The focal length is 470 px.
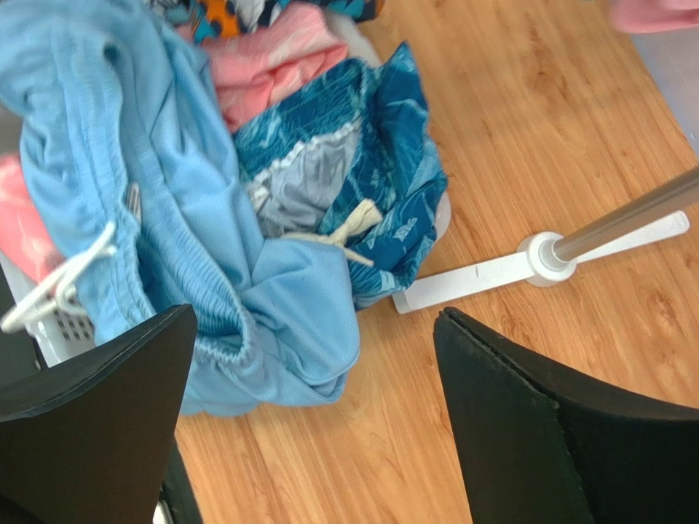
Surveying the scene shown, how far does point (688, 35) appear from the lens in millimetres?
598

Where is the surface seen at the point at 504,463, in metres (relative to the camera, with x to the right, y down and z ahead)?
(0.031, 0.040, 0.096)

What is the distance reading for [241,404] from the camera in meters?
0.328

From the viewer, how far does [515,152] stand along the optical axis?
57.5cm

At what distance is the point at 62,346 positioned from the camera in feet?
1.084

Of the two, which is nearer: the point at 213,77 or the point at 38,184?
the point at 38,184

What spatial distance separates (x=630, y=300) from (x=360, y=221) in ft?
1.211

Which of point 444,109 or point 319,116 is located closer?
point 319,116

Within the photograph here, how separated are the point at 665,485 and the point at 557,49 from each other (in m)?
0.684

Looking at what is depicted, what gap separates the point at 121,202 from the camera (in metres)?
0.307

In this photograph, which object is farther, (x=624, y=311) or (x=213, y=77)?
(x=624, y=311)

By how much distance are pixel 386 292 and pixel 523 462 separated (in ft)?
0.896

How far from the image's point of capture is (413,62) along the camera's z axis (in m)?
0.391

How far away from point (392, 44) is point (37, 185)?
432mm

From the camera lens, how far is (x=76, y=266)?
301 millimetres

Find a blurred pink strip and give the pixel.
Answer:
(685, 11)

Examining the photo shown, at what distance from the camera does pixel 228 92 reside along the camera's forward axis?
1.367ft

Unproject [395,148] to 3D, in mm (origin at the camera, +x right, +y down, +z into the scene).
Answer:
(37, -96, 399)
